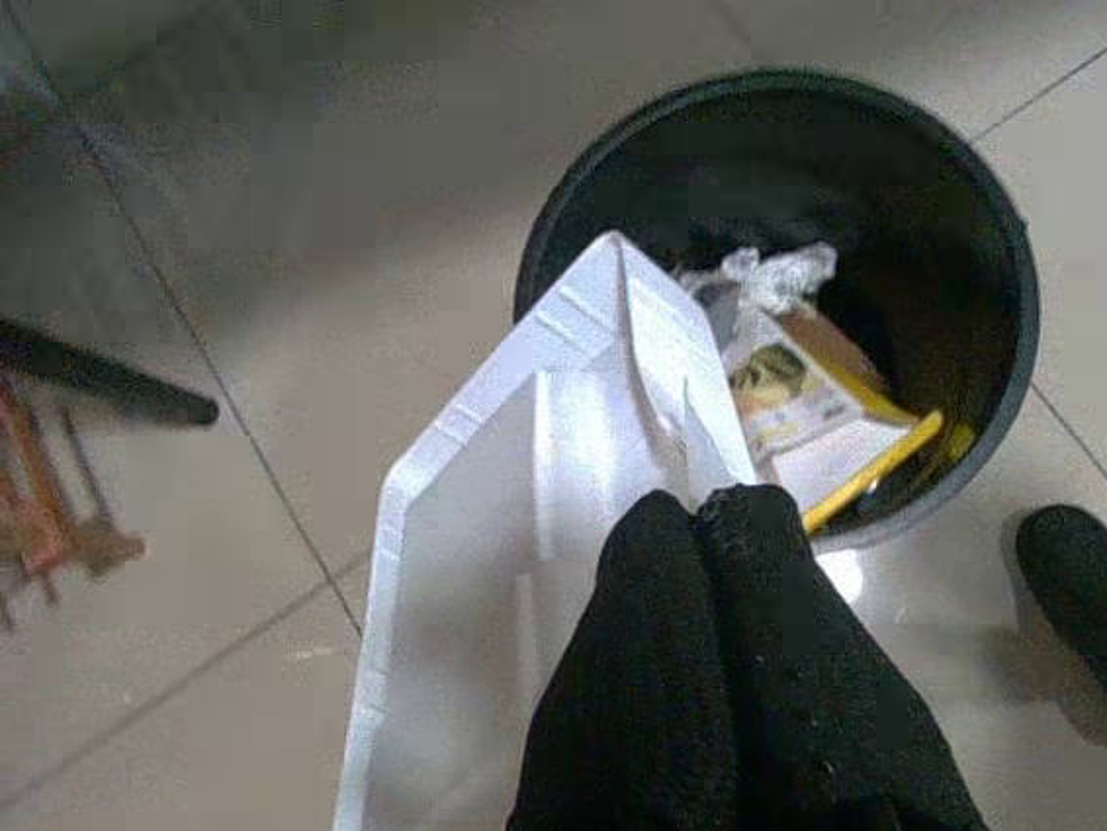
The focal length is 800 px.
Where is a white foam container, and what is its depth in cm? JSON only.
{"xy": [597, 407], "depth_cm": 16.3}
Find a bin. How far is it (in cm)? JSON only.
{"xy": [767, 159], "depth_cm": 46.8}
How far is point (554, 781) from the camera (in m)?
0.062
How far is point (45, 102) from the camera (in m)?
0.790
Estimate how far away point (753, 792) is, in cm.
6.0
